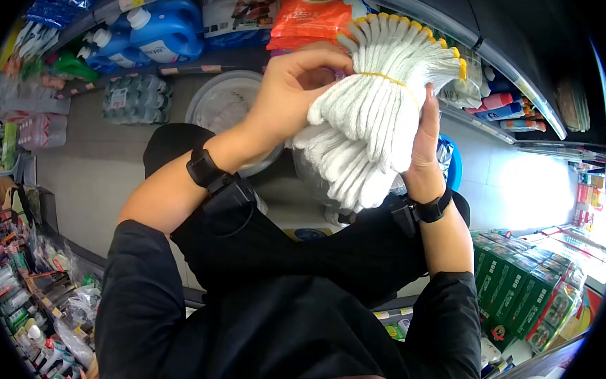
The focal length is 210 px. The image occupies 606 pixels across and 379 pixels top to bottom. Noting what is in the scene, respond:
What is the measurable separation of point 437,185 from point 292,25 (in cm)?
46.8

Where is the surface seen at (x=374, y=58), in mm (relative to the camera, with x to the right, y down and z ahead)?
(69, -122, 166)

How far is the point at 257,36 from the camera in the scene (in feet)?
1.739

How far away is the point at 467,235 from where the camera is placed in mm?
286

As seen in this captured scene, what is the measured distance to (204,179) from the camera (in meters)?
0.243

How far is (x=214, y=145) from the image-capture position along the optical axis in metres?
0.230

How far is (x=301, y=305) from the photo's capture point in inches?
10.79

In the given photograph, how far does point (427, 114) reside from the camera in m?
0.201

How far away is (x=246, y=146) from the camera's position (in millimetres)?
226

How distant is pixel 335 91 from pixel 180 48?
623 millimetres

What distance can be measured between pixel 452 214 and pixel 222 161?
0.344 m

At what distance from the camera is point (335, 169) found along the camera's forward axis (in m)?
0.203

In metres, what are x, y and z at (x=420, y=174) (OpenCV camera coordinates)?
(0.166, -0.020, 0.269)

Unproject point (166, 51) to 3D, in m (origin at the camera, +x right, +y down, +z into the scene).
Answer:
(-0.414, -0.414, 0.445)

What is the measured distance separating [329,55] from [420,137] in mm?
146

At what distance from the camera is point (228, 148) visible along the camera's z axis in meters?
0.228

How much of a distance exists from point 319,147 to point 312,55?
9.9 cm
